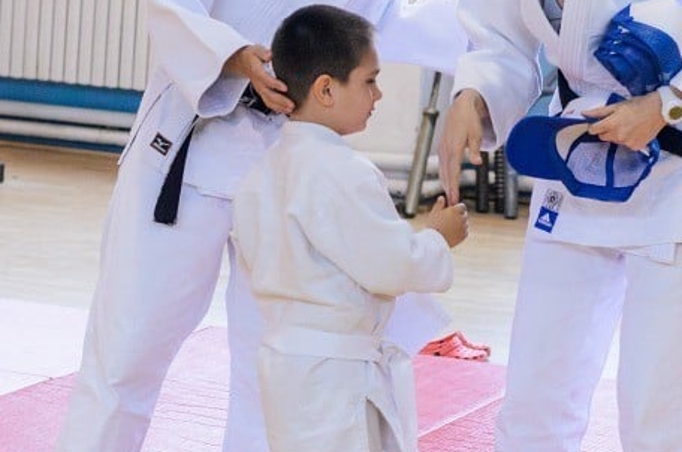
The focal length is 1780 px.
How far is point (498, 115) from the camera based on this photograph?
2.62m

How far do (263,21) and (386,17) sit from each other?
25 centimetres

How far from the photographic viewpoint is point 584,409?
2.65 metres

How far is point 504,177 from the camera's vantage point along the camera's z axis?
283 inches

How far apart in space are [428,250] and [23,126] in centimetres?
608

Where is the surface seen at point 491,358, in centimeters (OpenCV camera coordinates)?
(41, 36, 483)

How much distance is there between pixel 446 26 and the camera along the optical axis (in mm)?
2863

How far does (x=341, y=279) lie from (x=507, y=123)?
435 mm

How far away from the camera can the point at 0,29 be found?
8.09 m

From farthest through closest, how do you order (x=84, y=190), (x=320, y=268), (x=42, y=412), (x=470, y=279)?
1. (x=84, y=190)
2. (x=470, y=279)
3. (x=42, y=412)
4. (x=320, y=268)

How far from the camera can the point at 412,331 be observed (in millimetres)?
2470

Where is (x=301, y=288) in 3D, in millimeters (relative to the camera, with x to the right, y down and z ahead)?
(-52, 82, 2347)

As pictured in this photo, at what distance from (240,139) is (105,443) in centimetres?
50

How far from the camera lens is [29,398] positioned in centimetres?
397

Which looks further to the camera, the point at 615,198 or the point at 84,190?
the point at 84,190

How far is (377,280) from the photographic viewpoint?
91.2 inches

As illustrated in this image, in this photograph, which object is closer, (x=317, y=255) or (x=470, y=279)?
(x=317, y=255)

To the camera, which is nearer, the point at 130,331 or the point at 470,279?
the point at 130,331

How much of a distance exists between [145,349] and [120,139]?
5330 millimetres

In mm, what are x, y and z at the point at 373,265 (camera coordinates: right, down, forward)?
(42, 51, 2309)

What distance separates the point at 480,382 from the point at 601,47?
210 cm

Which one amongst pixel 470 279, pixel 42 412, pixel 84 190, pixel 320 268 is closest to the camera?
pixel 320 268

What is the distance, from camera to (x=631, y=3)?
2.51 m
